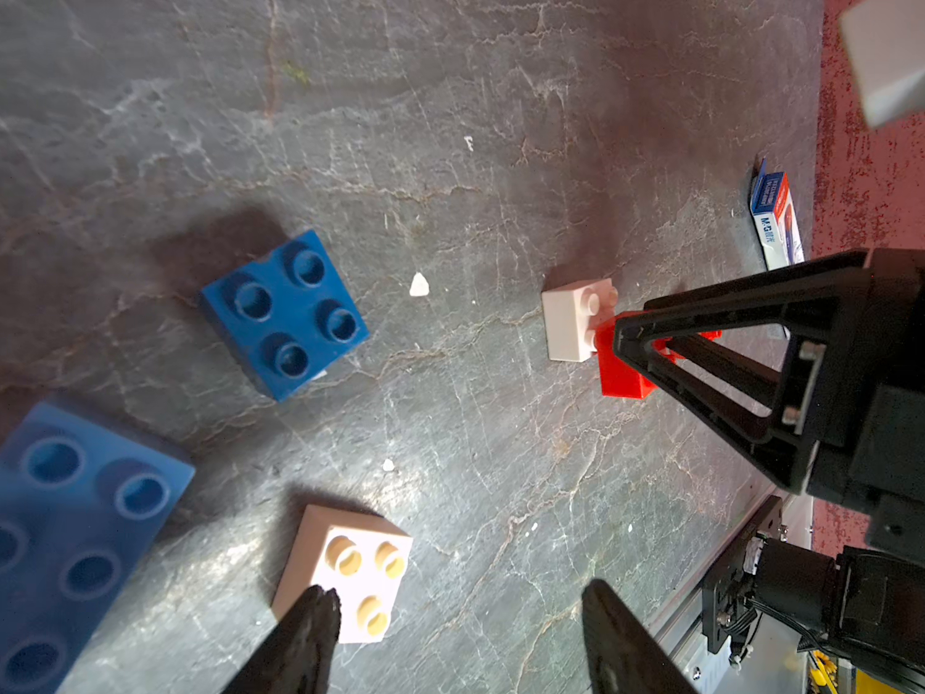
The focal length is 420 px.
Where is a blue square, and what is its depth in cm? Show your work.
Position in the image: (286, 313)
Edges: (230, 351), (344, 286)
Apparent span = √((344 − 230)² + (351 − 286)²) = 131 px
True span ≈ 3.3 cm
Distance from the camera = focal length × true span ÷ apparent span = 420 × 3.3 ÷ 131 = 10.6 cm
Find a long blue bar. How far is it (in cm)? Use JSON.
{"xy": [15, 562], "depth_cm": 7.6}
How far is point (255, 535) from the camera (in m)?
0.12
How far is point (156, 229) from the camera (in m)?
0.10
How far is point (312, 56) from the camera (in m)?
0.13
